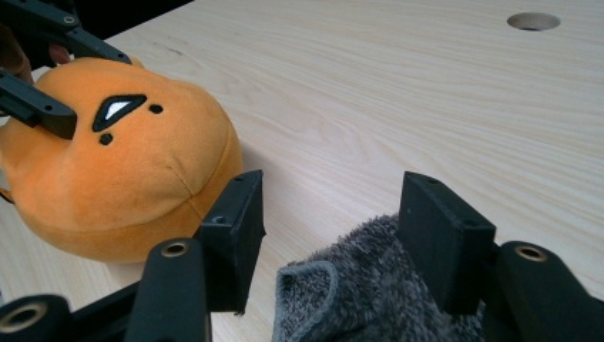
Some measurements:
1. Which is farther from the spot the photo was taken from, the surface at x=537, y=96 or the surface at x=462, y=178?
surface at x=537, y=96
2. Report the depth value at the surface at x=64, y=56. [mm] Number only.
200
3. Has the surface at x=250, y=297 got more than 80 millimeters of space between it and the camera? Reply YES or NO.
YES.
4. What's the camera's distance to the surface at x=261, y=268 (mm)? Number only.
186
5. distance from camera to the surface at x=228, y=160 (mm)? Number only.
166
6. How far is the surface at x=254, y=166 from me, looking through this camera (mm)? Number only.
249
